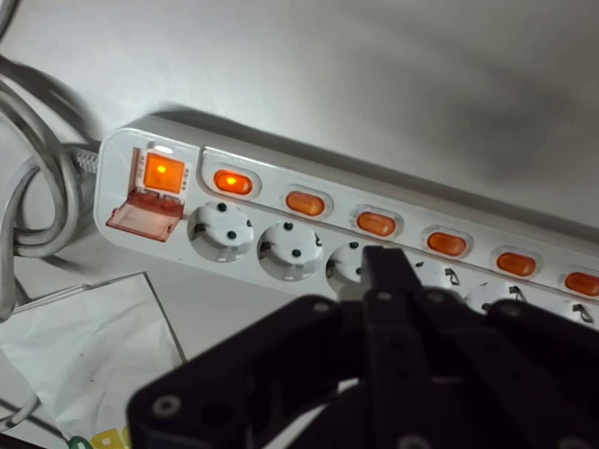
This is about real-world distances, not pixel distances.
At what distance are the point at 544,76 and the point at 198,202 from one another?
208 mm

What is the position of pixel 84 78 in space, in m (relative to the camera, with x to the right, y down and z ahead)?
(-0.130, -0.088, 0.278)

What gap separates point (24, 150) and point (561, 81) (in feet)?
1.080

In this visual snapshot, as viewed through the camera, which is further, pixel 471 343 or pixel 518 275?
pixel 518 275

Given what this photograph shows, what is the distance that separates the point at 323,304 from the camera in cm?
12.1

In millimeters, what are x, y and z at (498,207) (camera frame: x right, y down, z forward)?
(126, -11, 289)

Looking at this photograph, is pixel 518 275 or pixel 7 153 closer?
pixel 518 275

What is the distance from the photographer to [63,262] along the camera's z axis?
33.1cm

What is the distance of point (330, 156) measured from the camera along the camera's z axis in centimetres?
28.5

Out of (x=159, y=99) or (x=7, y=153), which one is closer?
(x=159, y=99)

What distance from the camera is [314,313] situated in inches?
4.59

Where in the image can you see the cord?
(86, 161)

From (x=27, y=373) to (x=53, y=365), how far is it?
2.4cm

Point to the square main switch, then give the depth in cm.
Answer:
(163, 173), 25.9 cm

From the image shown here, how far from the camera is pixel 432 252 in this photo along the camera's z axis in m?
0.264

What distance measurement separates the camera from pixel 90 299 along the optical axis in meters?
0.336

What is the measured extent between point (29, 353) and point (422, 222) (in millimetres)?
305

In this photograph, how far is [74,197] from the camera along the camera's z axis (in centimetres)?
27.8

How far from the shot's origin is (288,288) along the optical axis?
0.282m
